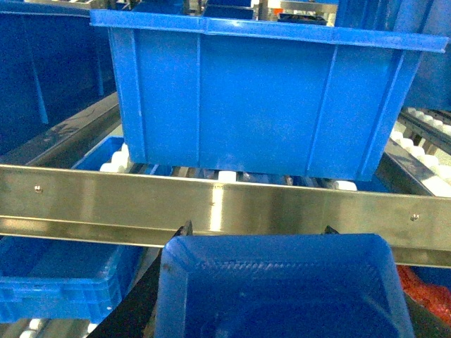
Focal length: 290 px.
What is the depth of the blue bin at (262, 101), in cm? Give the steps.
Physical span ≈ 16.5 cm
Edge pixels: (257, 171), (269, 22)
Span in the image = √((269 - 257)² + (171 - 22)²) = 149 px
Depth = focal length · physical span / span in the image = 290 · 16.5 / 149 = 32.1 cm
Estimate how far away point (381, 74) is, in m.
0.290
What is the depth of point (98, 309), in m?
0.688
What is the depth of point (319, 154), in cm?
34.0
